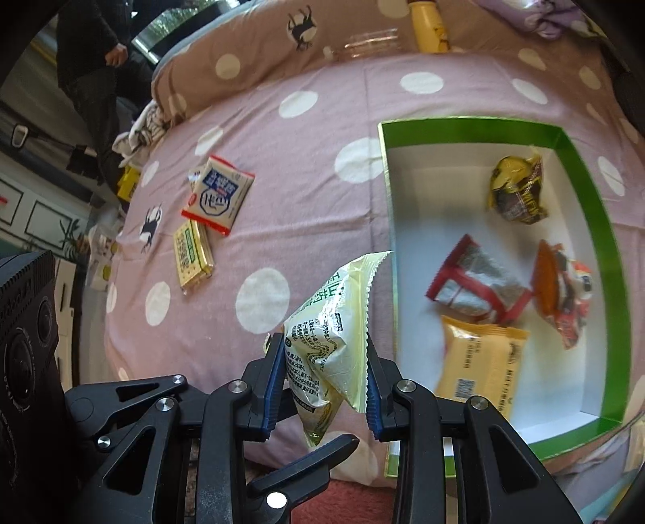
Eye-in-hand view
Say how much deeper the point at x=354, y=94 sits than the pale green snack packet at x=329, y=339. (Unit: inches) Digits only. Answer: 8.0
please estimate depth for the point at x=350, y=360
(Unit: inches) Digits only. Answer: 3.5
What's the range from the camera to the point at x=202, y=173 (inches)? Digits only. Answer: 11.0
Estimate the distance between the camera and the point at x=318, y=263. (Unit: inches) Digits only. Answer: 9.5
